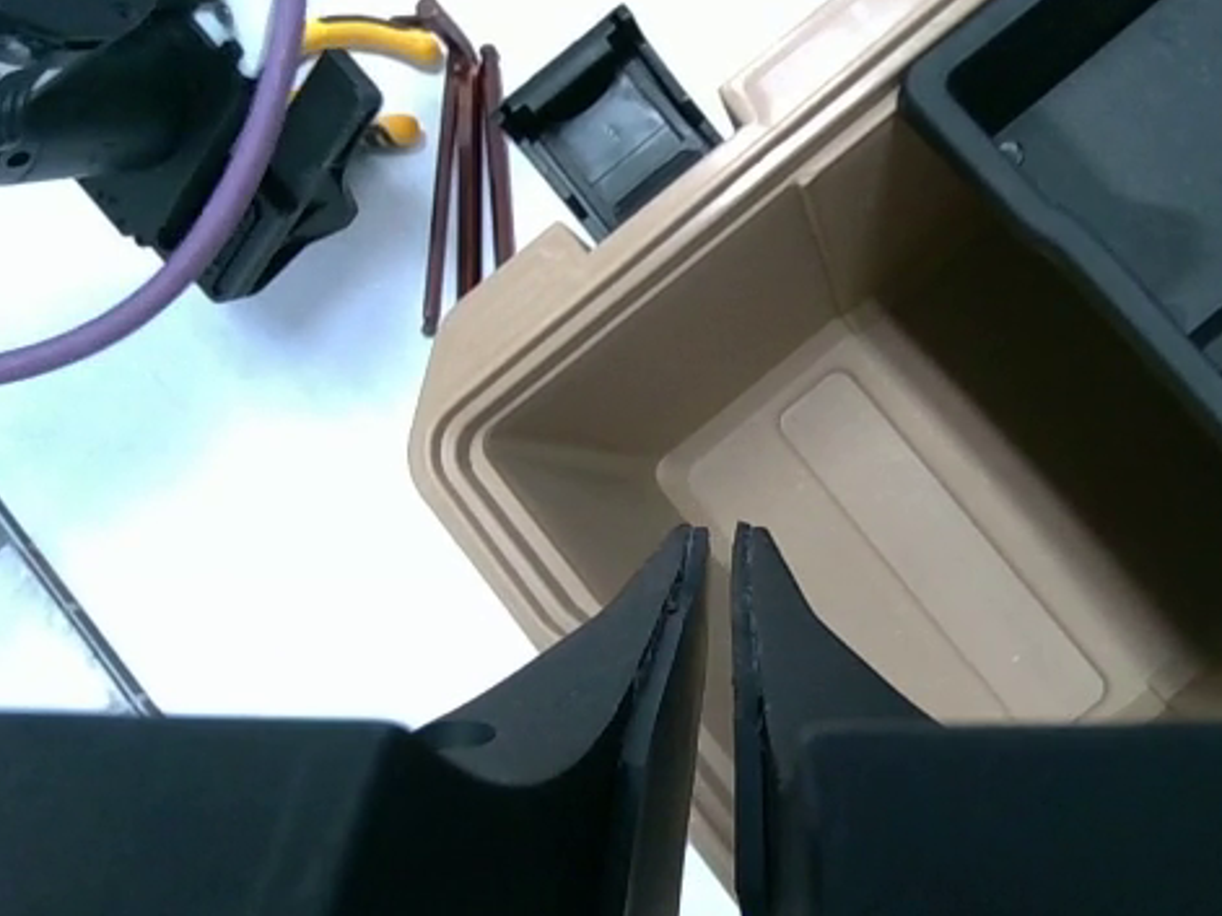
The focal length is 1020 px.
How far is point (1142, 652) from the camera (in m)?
0.38
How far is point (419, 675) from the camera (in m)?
0.43
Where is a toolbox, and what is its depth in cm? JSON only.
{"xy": [847, 343], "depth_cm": 41.2}
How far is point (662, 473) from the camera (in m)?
0.41
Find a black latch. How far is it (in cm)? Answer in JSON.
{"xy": [603, 123], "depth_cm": 28.6}
